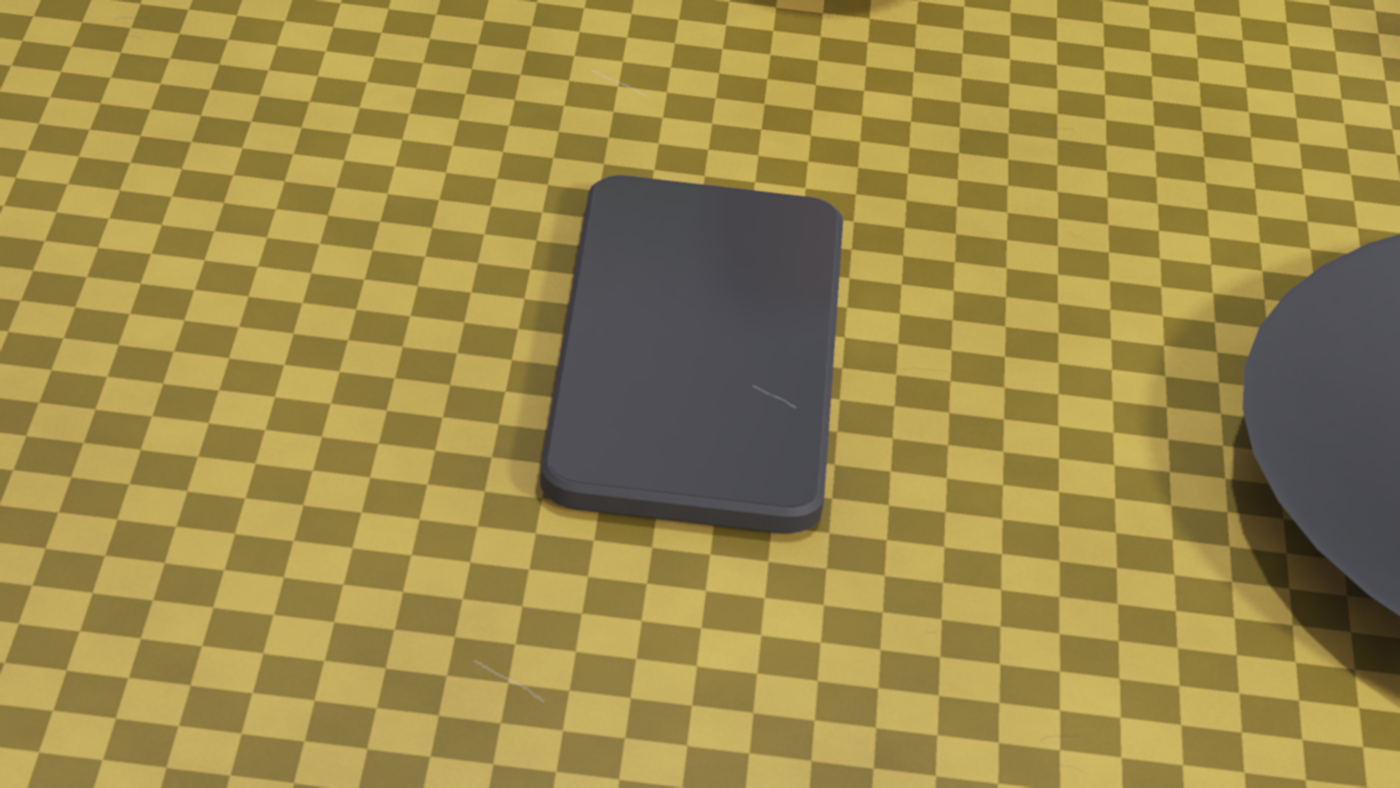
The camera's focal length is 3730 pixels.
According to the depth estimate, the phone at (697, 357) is 0.966 m from the camera.
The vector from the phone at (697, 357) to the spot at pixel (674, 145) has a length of 0.117 m.
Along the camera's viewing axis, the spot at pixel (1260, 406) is 0.951 m out.
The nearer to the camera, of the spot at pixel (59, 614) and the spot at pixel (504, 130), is the spot at pixel (59, 614).
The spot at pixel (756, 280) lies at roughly 0.997 m from the camera.
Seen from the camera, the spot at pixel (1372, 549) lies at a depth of 0.915 m.
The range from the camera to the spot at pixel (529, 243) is 1.016 m.
